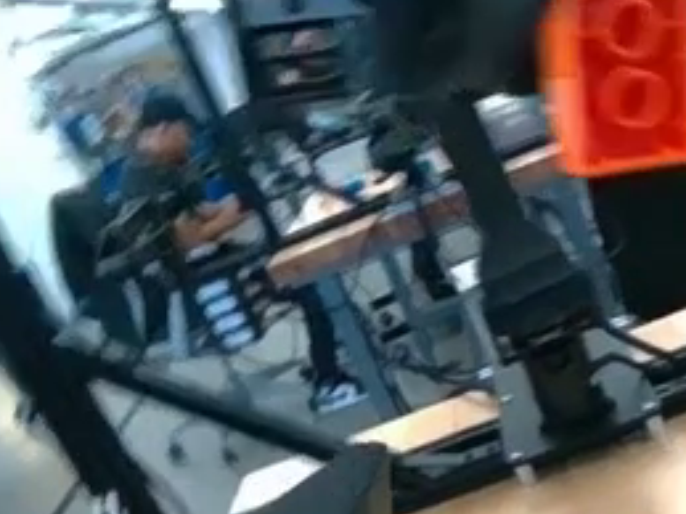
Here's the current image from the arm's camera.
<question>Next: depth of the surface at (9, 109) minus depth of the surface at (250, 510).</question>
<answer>4.11 m</answer>
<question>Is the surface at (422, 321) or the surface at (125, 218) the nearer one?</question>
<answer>the surface at (125, 218)</answer>
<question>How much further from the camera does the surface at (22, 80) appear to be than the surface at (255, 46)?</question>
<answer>4.57 m</answer>
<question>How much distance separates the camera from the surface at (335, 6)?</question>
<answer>0.27 m</answer>
